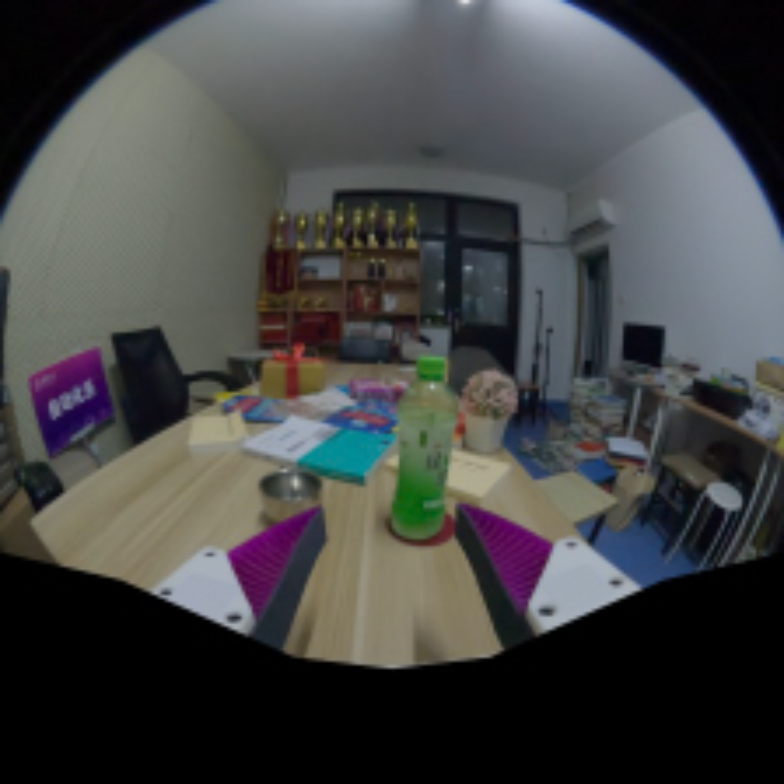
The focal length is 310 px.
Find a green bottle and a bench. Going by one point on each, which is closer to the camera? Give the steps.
Green bottle: at (425, 456), depth: about 29.8 cm
Bench: at (159, 502), depth: about 34.0 cm
Comparison: 29.8 < 34.0
Answer: green bottle
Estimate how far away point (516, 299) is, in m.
3.257
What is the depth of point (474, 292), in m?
3.262
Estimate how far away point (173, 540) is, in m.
0.272
